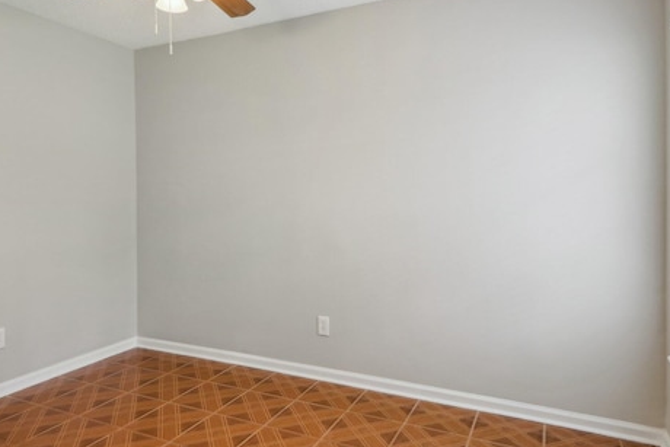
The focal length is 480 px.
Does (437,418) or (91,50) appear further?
(91,50)

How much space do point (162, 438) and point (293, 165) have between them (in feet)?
5.67

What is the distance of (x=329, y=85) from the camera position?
299cm

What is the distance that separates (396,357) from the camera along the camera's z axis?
2.91m

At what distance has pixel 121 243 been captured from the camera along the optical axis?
366cm

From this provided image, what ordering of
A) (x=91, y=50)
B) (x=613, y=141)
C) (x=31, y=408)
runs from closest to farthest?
(x=613, y=141) < (x=31, y=408) < (x=91, y=50)

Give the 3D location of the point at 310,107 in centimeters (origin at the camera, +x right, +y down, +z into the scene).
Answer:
(-16, -76, 307)

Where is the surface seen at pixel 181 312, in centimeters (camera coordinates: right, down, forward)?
(-116, 67, 363)

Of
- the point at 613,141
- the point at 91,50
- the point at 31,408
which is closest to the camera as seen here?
the point at 613,141

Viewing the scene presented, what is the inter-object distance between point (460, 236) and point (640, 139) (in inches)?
38.6

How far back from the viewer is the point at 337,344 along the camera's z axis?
3087mm

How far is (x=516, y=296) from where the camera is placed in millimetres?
2588

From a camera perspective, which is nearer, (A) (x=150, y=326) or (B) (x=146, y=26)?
(B) (x=146, y=26)

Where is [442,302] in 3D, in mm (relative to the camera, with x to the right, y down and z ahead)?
(612, 446, 2770)

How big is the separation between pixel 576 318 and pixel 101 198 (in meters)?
3.17

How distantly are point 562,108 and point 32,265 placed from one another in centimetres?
327

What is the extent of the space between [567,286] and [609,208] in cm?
44

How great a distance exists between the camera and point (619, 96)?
2298 millimetres

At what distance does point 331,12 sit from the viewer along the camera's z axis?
117 inches

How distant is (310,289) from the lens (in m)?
3.16

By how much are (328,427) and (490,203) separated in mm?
1459

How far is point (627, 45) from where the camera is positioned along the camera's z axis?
2.27 metres

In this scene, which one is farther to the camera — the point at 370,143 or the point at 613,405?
the point at 370,143
